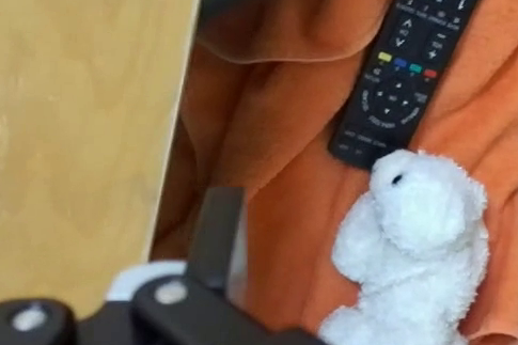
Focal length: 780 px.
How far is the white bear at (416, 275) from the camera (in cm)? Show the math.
Physical size ≈ 9.3 cm
Edges: (332, 260), (477, 286)
Size in the image = √((477 - 332)² + (286 - 260)²) = 147 px
Distance from the camera = focal length · physical size / size in the image = 780 · 9.3 / 147 = 49.3 cm
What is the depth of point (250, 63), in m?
0.474
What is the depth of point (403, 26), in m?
0.474
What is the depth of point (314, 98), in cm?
47.9
